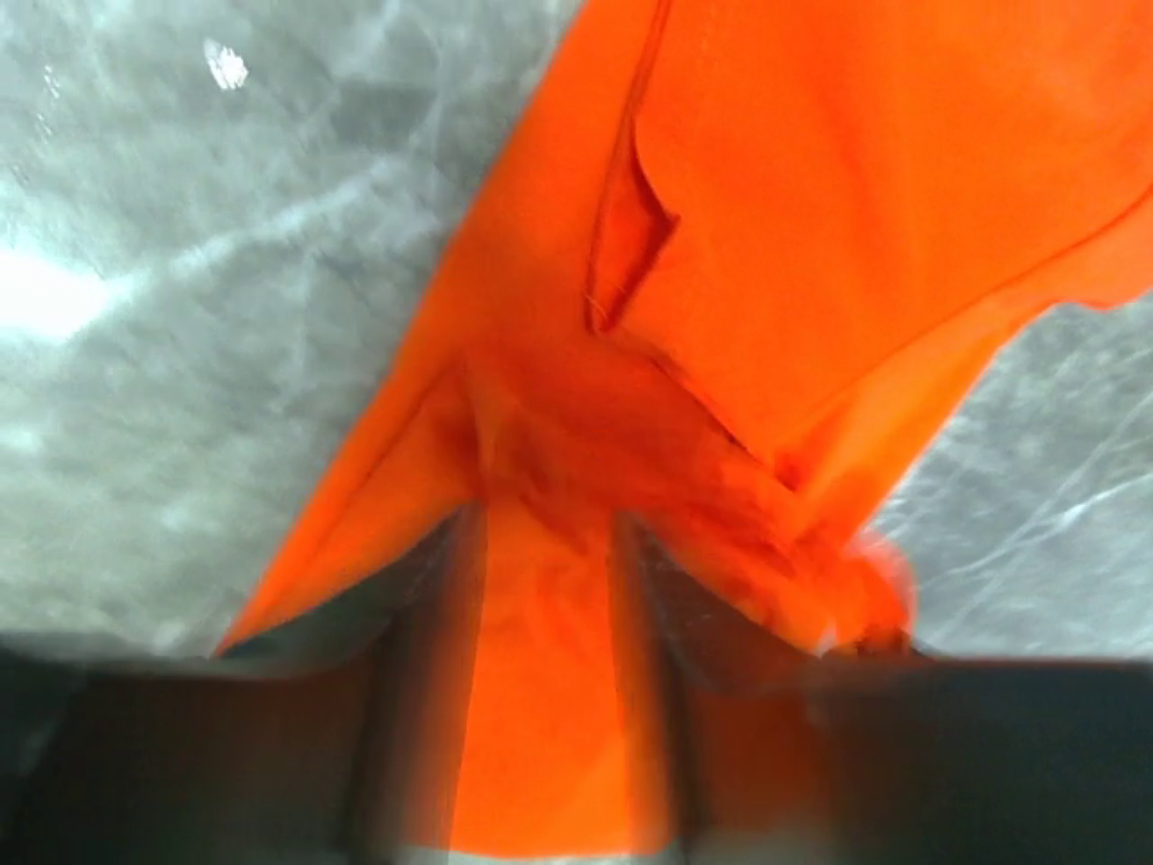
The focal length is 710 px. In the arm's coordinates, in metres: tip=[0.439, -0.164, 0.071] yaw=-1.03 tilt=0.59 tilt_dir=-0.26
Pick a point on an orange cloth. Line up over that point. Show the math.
Orange cloth: at (759, 233)
Spot straight below the gripper: (479, 432)
Error right in the image ≈ 0.080 m
Error up in the image ≈ 0.045 m
Image right, in the arm's axes = (cos(yaw), sin(yaw)) = (cos(-1.03), sin(-1.03)) = (0.515, -0.857)
Image up, in the arm's axes = (-sin(yaw), cos(yaw)) = (0.857, 0.515)
Move = error right × image right + error up × image up = 0.080 × (0.515, -0.857) + 0.045 × (0.857, 0.515) = (0.080, -0.045) m
Target = tip + move = (0.439, -0.164) + (0.080, -0.045) = (0.519, -0.209) m
Length of the move = √(0.080² + (-0.045)²) = 0.092 m
Lined up already (within 0.02 m)? 0.092 ≥ 0.02, so no
